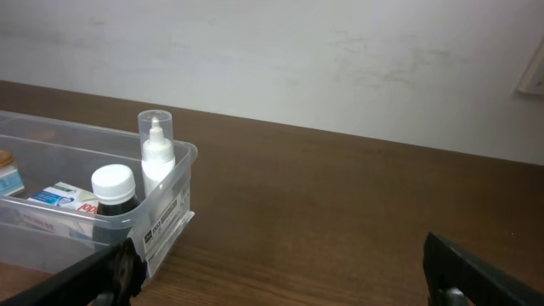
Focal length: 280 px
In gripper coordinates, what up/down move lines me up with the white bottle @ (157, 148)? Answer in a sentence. For the arm to point straight at the white bottle @ (157, 148), its up/down shift in the gripper's own frame is 0.036 metres down.
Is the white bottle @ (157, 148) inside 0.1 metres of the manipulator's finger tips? No
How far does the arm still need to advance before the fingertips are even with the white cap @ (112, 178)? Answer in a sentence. The gripper's remaining advance to be level with the white cap @ (112, 178) is 0.120 metres.
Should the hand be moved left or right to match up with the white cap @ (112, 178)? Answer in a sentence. With the gripper as reference, the white cap @ (112, 178) sits to the left.
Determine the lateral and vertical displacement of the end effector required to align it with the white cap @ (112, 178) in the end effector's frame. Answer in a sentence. In the gripper frame, pointing the fingers straight at the white cap @ (112, 178) calls for a shift of 0.128 metres left and 0.041 metres down.
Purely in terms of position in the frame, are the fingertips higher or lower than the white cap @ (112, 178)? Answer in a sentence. The fingertips are lower in the frame.
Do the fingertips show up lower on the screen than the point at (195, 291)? No.
